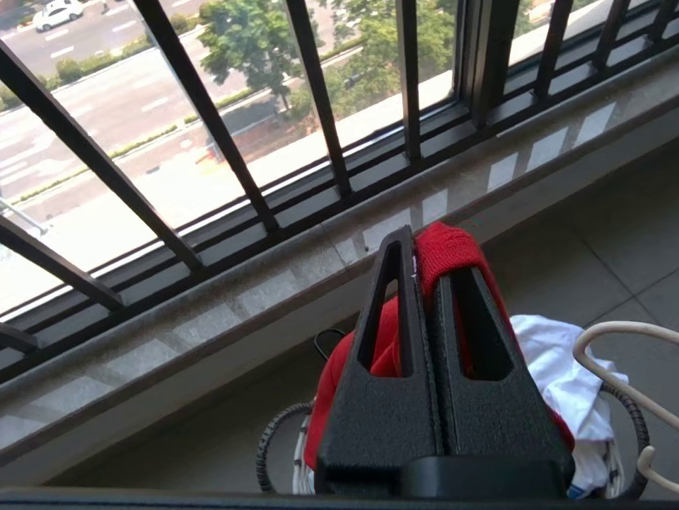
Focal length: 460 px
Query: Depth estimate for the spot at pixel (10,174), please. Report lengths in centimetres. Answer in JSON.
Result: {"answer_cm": 52.3}
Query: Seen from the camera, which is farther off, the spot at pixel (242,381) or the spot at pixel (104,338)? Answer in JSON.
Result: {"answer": "spot at pixel (242,381)"}
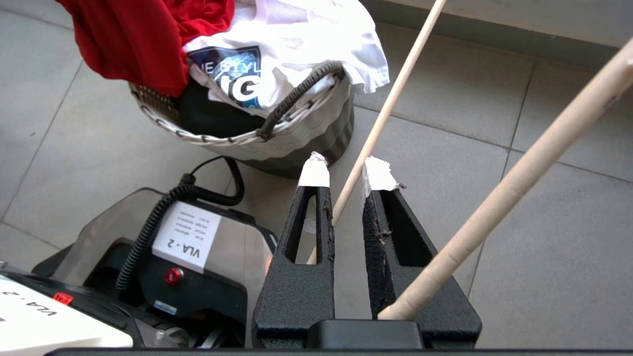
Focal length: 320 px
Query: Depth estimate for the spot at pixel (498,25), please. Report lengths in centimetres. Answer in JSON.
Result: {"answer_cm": 71.2}
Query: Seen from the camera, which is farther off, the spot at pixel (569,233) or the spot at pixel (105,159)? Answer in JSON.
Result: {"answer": "spot at pixel (105,159)"}
